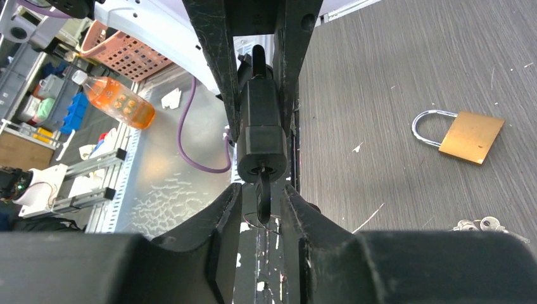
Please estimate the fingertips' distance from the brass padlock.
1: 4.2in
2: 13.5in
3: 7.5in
2

